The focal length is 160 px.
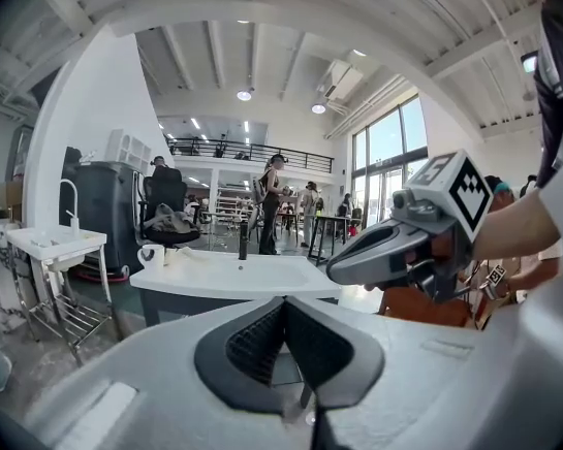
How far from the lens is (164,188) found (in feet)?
5.019

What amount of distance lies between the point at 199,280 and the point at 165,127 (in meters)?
8.158

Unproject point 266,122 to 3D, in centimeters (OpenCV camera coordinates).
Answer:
(-67.1, -429.9, 580.8)

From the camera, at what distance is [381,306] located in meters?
1.035

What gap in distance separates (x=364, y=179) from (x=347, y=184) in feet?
2.490

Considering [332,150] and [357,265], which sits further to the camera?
[332,150]

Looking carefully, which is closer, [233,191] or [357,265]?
[357,265]

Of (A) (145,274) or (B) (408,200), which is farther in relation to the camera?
(A) (145,274)

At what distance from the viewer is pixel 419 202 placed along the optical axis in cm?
13.1

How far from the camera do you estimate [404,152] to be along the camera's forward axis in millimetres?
3489

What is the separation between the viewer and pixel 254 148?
6.185 metres

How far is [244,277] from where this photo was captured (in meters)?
0.574

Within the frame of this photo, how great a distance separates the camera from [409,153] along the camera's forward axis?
10.754 feet

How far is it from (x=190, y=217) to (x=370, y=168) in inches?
220.58

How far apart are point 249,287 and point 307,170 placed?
6461mm

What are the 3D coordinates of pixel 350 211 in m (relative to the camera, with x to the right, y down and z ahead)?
(2.196, -0.441, 4.686)

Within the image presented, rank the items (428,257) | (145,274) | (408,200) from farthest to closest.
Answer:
(145,274)
(408,200)
(428,257)

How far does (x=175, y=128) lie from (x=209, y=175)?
275.2cm

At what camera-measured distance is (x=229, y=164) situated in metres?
5.985

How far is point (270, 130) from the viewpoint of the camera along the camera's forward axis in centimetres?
594.8

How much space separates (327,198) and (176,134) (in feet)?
24.237

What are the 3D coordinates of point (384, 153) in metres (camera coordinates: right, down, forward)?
(3.371, -2.352, 4.256)

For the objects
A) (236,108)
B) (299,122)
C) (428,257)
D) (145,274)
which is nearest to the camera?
(428,257)
